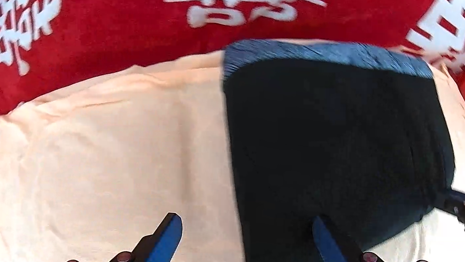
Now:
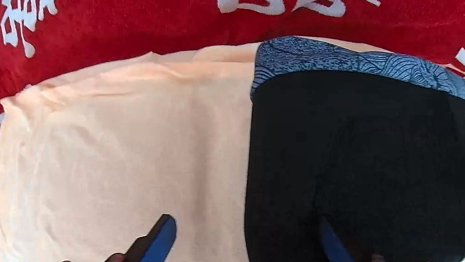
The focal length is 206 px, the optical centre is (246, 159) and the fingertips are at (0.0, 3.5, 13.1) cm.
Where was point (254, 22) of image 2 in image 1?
[220, 33]
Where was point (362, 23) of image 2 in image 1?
[313, 23]
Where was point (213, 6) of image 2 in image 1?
[186, 22]
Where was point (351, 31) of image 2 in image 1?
[305, 30]
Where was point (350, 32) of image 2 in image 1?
[304, 31]
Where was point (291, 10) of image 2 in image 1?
[250, 20]
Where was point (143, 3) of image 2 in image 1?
[127, 23]
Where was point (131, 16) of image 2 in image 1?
[117, 34]
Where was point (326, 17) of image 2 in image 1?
[281, 22]
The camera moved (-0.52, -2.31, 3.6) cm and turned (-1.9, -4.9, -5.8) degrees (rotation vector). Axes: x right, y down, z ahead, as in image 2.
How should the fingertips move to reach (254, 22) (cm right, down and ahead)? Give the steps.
Same point in image 1: (220, 33)
Lens distortion: too large to triangulate
Estimated depth: about 17.5 cm
Right of the camera: about 0.8 cm
Down from the camera: about -13.9 cm
Offset = (right, down, depth) - fingertips = (0.8, -13.9, 17.5) - (0.0, 3.5, 13.1) = (0.8, -17.4, 4.4) cm
Between the fingers? no
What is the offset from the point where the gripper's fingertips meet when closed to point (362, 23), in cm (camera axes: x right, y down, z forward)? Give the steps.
Same point in image 1: (313, 23)
Lens distortion: too large to triangulate
Estimated depth: about 15.8 cm
Right of the camera: about 12.5 cm
Down from the camera: about -14.5 cm
Offset = (right, down, depth) - fingertips = (12.5, -14.5, 15.8) - (0.0, 3.5, 13.1) = (12.5, -18.0, 2.7) cm
Between the fingers? no
